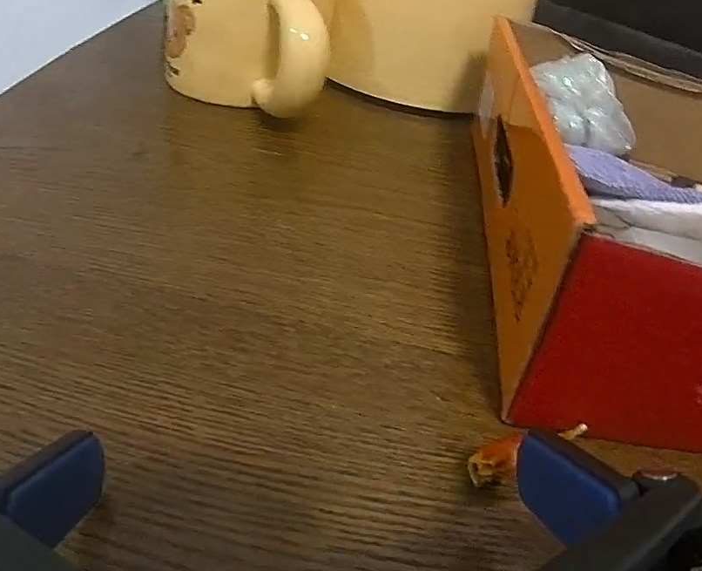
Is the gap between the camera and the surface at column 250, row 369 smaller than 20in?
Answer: yes
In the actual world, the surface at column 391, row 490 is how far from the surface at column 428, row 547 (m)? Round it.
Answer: I'd say 0.02m.
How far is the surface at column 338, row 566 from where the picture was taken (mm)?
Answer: Depth: 148mm.
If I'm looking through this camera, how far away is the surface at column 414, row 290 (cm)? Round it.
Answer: 24cm, roughly.
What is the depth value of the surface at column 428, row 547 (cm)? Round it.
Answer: Its depth is about 16cm.
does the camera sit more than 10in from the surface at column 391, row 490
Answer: no
